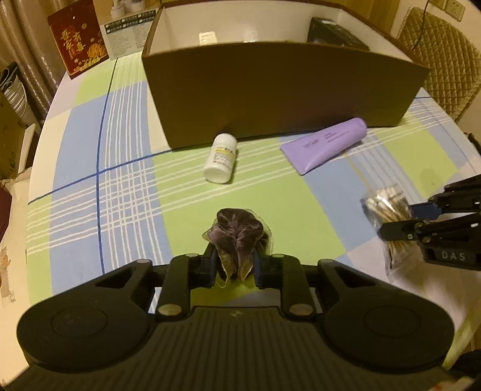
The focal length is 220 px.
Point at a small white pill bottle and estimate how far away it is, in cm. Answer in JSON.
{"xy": [219, 163], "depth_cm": 20.7}
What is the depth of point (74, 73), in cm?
34.0
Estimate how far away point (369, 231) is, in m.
0.196
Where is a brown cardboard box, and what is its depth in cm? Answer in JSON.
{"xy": [261, 82], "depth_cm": 18.6}
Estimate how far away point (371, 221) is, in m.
0.201
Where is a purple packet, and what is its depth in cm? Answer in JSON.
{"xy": [306, 152], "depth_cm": 23.9}
